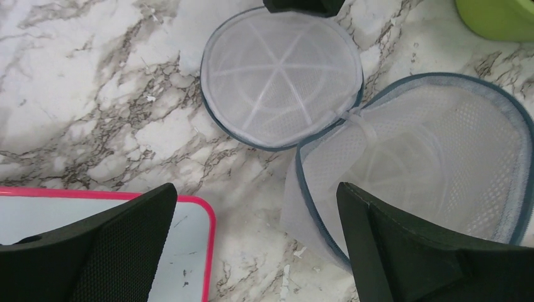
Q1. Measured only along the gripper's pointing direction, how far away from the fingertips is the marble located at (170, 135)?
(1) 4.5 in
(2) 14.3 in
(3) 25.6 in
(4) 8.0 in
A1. (1) 4.5 in

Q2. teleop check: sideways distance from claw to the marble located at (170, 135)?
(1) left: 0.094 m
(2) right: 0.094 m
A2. (1) left: 0.094 m

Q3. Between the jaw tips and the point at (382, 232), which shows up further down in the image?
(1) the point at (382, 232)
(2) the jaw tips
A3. (1) the point at (382, 232)

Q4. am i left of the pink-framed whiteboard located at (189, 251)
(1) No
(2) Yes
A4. (1) No

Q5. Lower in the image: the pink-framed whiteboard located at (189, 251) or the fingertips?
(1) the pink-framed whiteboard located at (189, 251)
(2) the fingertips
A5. (1) the pink-framed whiteboard located at (189, 251)

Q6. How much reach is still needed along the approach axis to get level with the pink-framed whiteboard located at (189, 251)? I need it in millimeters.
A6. 7 mm

